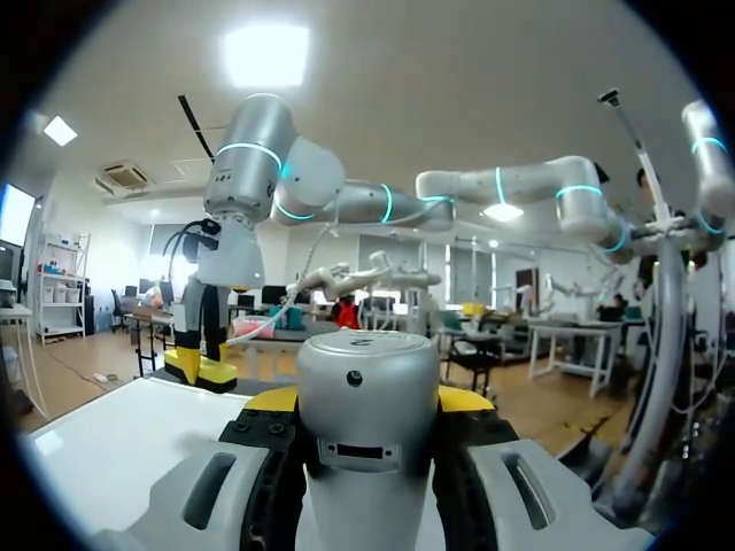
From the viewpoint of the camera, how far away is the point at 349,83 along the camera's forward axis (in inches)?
56.61

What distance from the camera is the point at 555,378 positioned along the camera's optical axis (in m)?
2.488

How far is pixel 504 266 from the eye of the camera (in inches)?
193.08

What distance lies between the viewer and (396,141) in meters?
2.264

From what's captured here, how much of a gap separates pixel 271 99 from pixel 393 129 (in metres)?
2.224

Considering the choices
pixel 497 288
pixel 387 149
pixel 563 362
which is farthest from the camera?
pixel 497 288

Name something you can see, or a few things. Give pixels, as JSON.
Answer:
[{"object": "probe", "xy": [368, 458]}]

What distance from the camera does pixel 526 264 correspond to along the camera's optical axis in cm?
493.5

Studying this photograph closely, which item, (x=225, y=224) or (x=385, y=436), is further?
(x=225, y=224)

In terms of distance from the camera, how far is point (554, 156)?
1920 millimetres

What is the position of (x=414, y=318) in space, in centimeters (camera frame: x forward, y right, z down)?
(213.9, 36.4, 30.9)

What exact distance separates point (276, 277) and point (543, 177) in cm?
477.2

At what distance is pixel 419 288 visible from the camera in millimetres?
1978

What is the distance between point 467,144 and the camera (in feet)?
7.005

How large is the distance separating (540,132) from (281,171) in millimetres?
2598

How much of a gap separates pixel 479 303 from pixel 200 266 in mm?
4987

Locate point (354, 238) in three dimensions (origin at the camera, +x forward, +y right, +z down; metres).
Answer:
(5.040, -0.396, -0.960)

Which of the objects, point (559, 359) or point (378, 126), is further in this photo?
point (559, 359)
